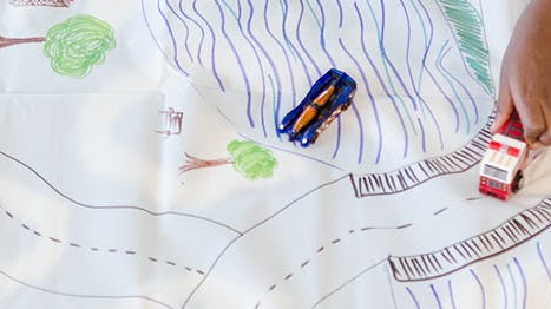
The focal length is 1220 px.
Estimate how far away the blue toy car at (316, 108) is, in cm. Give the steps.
Edge pixels: (349, 75), (290, 141)
True size ≈ 7.1 cm
Apparent size = √((349 - 290)² + (141 - 75)²) = 89 px
Depth = focal length · true size / apparent size = 1220 · 7.1 / 89 = 97.3 cm
